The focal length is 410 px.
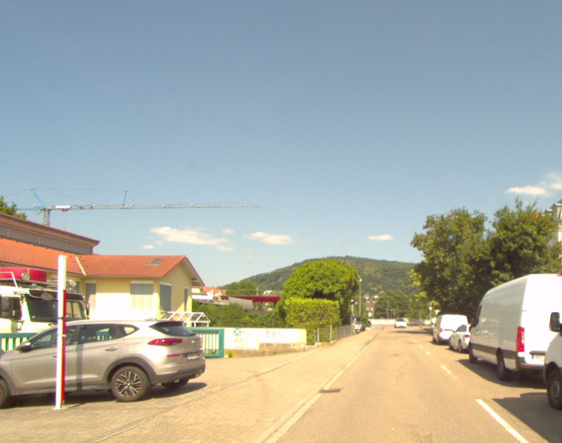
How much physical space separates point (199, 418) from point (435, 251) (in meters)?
37.1

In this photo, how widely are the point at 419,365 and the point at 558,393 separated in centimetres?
633

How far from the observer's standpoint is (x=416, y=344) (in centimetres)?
2130

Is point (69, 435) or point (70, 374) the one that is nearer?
point (69, 435)

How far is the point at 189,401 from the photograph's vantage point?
8.62m

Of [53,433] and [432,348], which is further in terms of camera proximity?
[432,348]

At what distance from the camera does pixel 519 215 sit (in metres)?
22.4

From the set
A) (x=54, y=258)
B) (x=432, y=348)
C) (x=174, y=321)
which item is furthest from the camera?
(x=54, y=258)

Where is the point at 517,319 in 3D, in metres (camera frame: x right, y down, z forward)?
(5.33, 2.07, 8.29)

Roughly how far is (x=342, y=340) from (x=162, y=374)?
20.8 metres

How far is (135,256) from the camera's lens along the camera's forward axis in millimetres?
41581

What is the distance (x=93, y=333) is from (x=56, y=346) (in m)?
0.86

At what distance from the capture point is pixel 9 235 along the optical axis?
3798 cm

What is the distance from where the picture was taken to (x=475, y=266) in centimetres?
2504

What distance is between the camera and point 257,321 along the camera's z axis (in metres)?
43.4

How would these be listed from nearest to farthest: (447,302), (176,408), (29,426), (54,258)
(29,426) → (176,408) → (54,258) → (447,302)

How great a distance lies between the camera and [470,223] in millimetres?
40357

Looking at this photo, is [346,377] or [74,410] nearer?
[74,410]

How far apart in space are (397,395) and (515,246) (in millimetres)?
18253

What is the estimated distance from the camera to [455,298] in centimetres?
4019

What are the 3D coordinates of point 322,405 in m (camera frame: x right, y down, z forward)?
(0.78, 3.62, 7.83)

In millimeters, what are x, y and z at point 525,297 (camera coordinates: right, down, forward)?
(5312, 1506, 8031)

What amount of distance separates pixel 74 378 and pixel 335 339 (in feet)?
62.5
